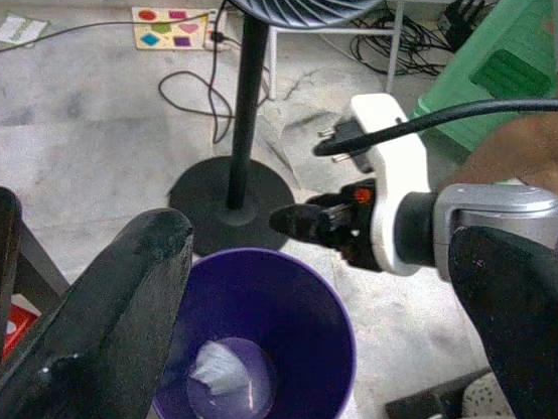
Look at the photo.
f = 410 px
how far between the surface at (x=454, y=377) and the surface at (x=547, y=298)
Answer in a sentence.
It comes to 0.893m.
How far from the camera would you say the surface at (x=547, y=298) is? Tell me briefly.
Roughly 0.066m from the viewpoint.
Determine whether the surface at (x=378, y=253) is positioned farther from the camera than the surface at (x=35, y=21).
no
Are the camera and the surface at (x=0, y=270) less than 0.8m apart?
yes
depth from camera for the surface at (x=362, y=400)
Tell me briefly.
About 0.765m from the camera.
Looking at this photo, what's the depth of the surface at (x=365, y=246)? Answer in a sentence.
That's 0.261m.
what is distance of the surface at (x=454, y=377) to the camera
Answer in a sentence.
The depth is 0.831m.
